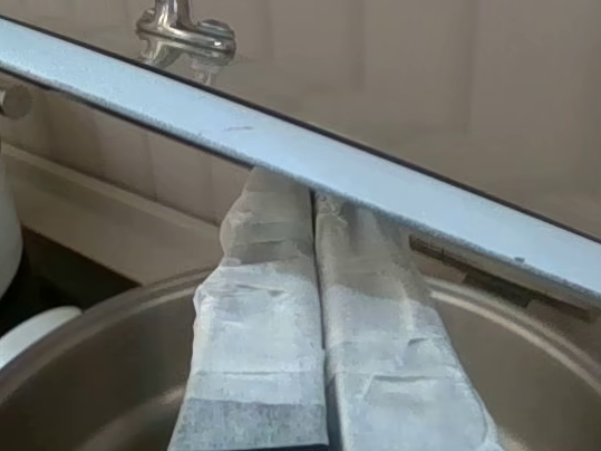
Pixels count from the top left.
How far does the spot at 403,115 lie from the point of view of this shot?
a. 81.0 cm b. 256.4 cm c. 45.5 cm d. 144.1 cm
c.
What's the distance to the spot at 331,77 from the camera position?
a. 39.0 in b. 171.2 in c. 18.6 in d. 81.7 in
c.
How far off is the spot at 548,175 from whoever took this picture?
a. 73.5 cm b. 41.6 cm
b.
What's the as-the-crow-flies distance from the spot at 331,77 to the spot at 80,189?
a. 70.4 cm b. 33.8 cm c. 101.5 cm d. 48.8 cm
b.
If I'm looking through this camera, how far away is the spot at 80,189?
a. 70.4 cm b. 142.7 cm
a.
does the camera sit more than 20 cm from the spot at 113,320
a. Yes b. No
a.
